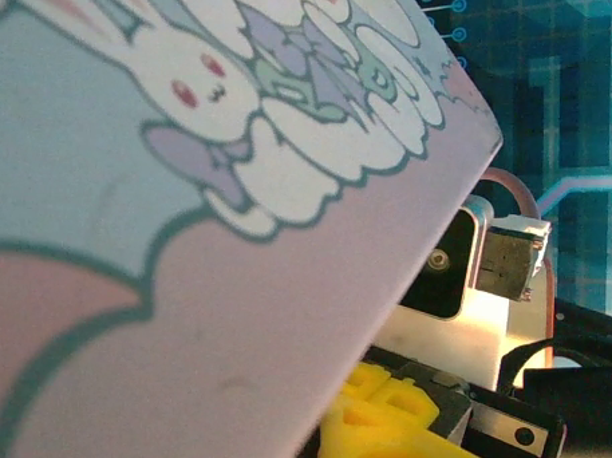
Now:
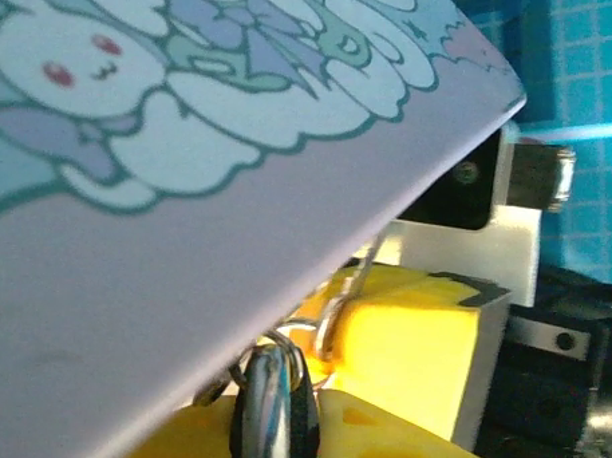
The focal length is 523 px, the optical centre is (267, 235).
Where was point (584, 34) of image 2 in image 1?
out of view
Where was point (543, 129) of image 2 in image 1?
[594, 174]
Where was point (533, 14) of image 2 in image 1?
[593, 61]
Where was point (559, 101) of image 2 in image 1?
out of view
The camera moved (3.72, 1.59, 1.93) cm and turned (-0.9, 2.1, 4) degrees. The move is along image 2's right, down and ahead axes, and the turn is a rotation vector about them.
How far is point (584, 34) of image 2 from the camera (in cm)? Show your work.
Match in image 1: out of view, so can't triangulate
Depth: about 57.5 cm
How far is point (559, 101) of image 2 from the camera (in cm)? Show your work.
Match in image 1: out of view, so can't triangulate
Depth: about 59.1 cm
